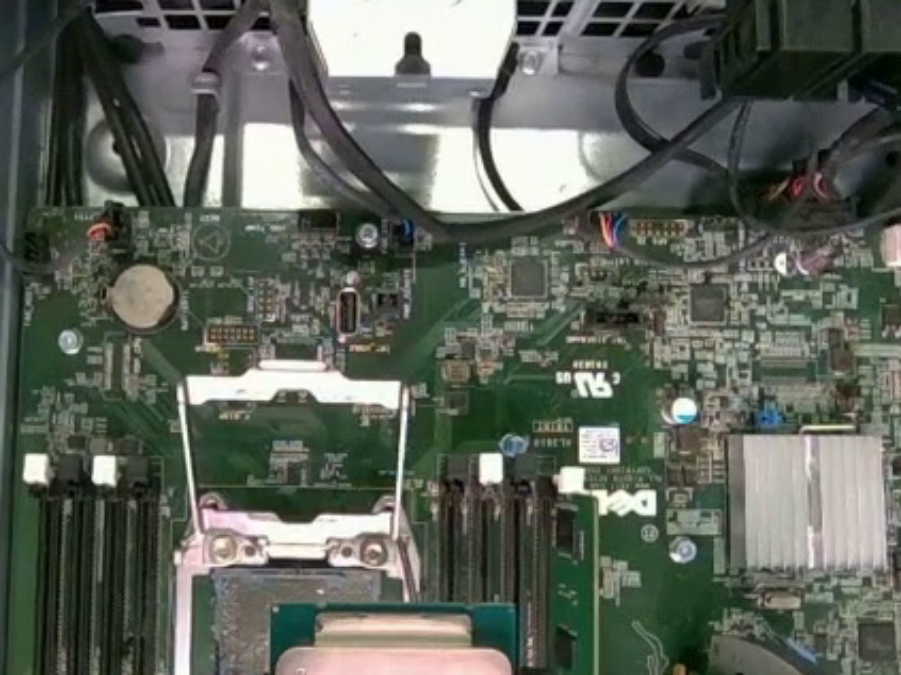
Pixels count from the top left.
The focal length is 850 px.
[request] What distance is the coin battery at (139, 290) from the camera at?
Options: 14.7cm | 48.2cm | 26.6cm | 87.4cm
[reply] 26.6cm
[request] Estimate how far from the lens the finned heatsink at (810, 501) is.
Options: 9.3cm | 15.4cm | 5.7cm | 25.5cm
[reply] 25.5cm
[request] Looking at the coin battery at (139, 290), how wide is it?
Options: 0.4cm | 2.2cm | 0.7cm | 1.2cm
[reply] 2.2cm
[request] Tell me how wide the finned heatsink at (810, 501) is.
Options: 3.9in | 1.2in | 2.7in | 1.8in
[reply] 1.8in
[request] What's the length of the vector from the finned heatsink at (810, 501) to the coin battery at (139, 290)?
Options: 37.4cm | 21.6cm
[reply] 21.6cm
